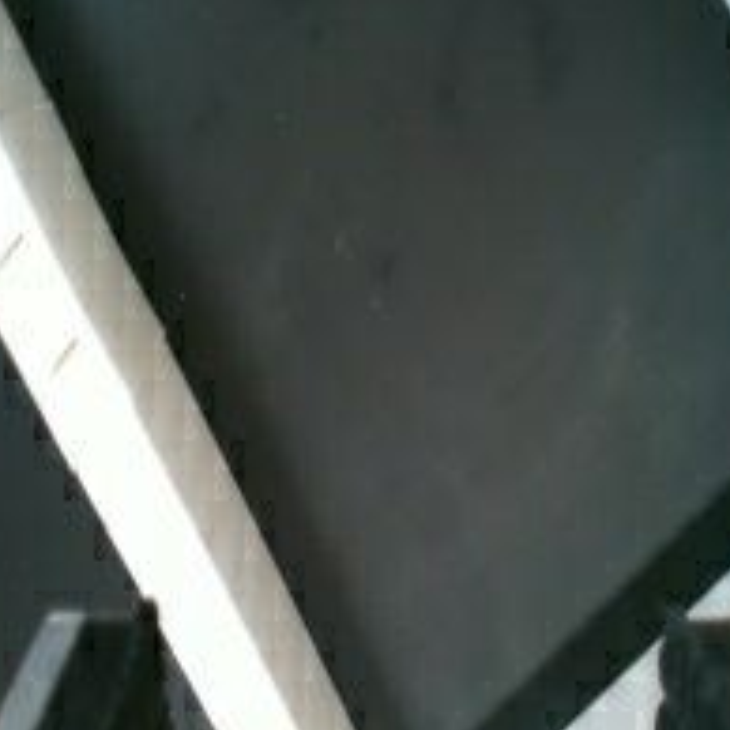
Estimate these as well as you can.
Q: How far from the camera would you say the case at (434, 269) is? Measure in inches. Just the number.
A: 7.4
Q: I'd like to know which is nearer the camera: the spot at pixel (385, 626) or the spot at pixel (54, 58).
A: spot at pixel (54, 58)
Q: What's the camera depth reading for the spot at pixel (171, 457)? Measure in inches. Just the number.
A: 6.7
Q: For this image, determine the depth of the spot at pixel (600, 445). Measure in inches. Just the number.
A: 7.9
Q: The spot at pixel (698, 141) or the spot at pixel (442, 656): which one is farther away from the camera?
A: spot at pixel (442, 656)
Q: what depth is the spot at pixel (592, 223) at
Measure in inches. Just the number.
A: 7.3
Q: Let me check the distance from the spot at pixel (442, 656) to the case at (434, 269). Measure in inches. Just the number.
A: 3.2
